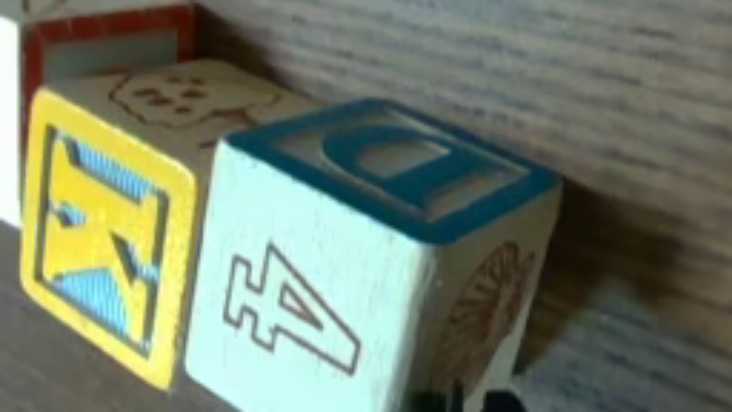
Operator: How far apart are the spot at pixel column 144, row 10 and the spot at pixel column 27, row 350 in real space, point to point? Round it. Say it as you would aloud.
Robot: Nine centimetres.
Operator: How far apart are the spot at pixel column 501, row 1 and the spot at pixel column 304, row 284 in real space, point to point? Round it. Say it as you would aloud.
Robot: Four centimetres.
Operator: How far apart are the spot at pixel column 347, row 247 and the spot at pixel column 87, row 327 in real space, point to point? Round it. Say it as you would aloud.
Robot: Five centimetres.
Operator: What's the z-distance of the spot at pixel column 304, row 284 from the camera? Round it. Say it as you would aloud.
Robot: Ten centimetres.
